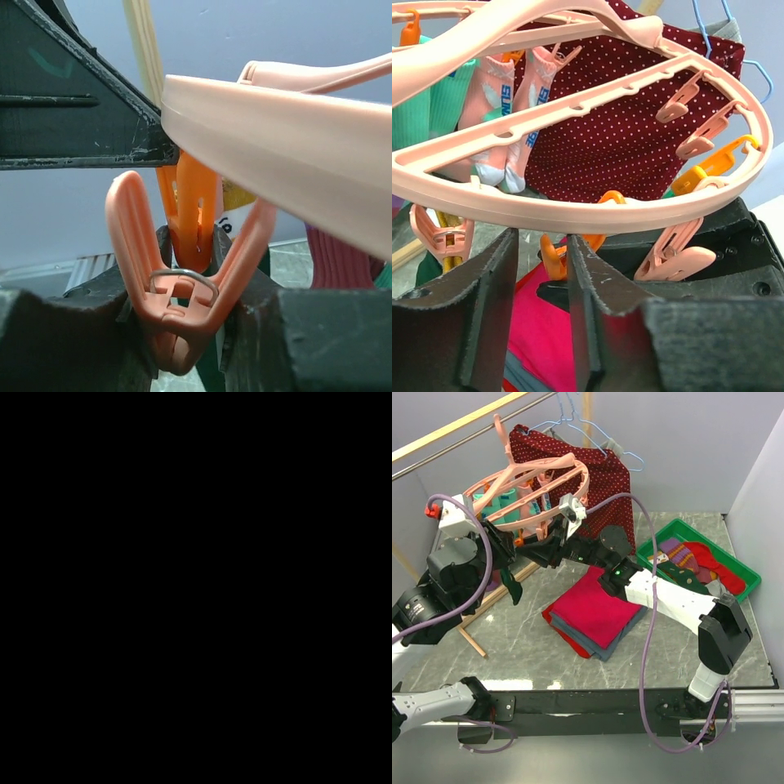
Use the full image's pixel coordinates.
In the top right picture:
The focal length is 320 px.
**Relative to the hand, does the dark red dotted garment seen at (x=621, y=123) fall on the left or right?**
right

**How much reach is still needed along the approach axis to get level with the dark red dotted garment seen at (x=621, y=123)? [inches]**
12.4

